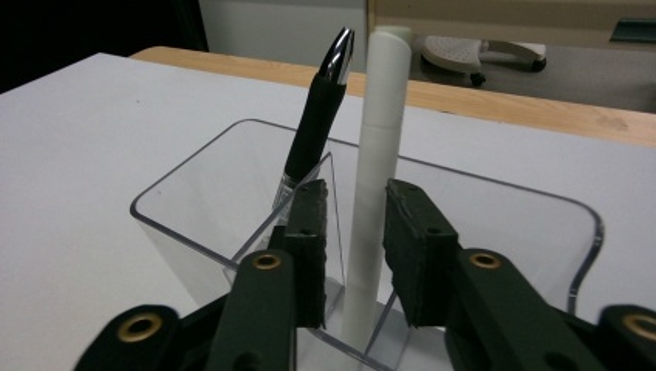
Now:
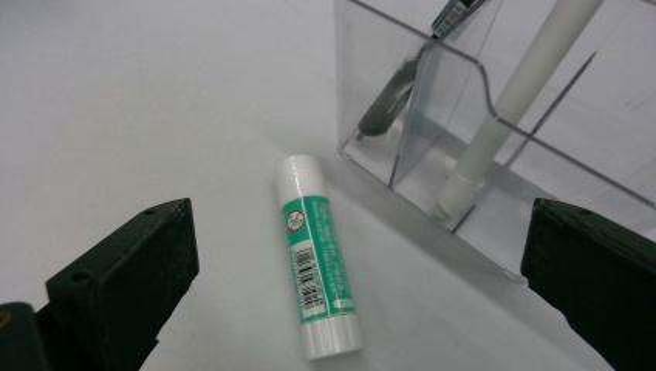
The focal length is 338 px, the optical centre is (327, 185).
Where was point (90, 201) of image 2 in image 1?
out of view
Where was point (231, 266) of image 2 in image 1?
out of view
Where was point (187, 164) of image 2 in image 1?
out of view
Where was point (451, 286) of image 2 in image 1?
out of view
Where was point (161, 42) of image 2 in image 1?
[37, 242]
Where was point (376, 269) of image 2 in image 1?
out of view
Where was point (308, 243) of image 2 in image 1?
out of view
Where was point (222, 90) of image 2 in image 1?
[96, 288]
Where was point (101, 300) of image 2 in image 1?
on the gripper
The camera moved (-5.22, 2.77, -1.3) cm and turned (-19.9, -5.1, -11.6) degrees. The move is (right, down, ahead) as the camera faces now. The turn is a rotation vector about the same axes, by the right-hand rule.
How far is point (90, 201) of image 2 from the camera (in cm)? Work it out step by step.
Same point in image 1: out of view, so can't triangulate
Depth ≈ 19.8 cm
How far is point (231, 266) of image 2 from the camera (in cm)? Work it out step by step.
Same point in image 1: out of view, so can't triangulate
Depth ≈ 17.6 cm
